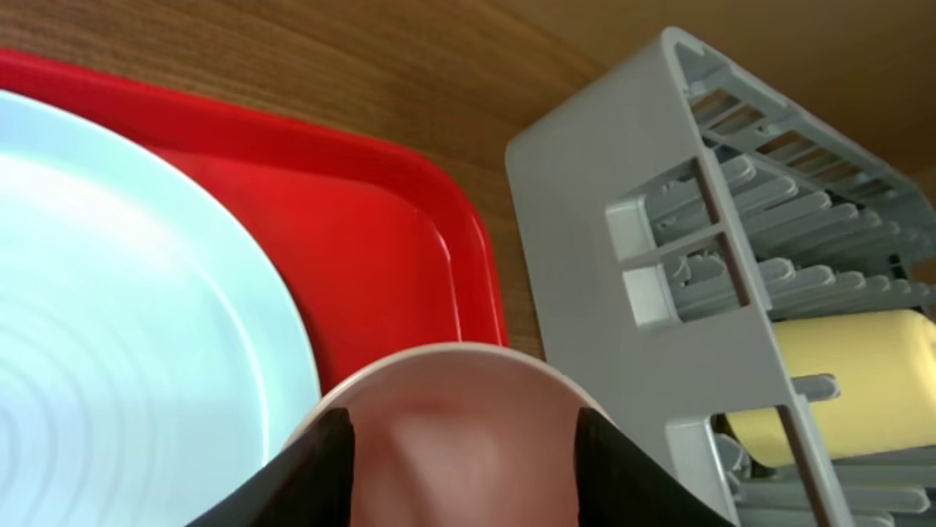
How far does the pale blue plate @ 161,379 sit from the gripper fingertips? 0.098 metres
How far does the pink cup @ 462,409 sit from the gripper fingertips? 0.015 metres
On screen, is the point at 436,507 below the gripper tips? yes
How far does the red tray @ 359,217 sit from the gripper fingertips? 0.125 metres
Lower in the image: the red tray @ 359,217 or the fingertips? the fingertips
